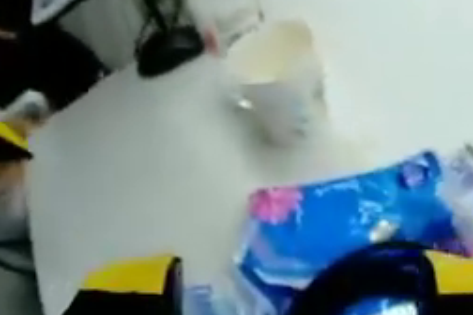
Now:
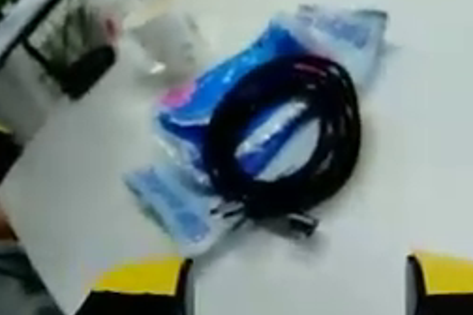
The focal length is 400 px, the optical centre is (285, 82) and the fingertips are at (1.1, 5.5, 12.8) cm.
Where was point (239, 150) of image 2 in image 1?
out of view
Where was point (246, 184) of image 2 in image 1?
out of view
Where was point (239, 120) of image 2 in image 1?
[340, 304]
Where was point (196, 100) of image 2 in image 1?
[294, 229]
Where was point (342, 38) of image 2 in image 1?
out of view
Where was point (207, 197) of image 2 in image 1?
out of view
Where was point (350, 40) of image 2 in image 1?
out of view
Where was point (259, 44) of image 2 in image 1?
[401, 177]
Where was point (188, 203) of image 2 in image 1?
out of view
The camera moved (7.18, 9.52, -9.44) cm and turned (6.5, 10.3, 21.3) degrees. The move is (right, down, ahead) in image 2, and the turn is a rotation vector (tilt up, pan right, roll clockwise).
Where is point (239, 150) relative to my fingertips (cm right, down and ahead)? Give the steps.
In image 1: out of view, so can't triangulate
Estimated depth ≈ 25.9 cm
Right of the camera = (x - centre x) · depth / focal length = (239 - 285) · 25.9 / 400 = -3.0 cm
Down from the camera = (y - centre y) · depth / focal length = (150 - 82) · 25.9 / 400 = 4.4 cm
From the fingertips = (right, down, depth) - fingertips = (-3.0, 4.4, 25.9) - (1.1, 5.5, 12.8) = (-4.1, -1.1, 13.1) cm
If I closed now, would that point be between the fingertips? no
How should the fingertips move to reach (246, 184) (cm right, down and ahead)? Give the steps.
In image 1: out of view, so can't triangulate
Estimated depth ≈ 22.7 cm
Right of the camera ≈ -2.2 cm
Down from the camera ≈ 6.0 cm
From the fingertips = (right, down, depth) - fingertips = (-2.2, 6.0, 22.7) - (1.1, 5.5, 12.8) = (-3.3, 0.5, 9.9) cm
If I closed now, would that point be between the fingertips? no
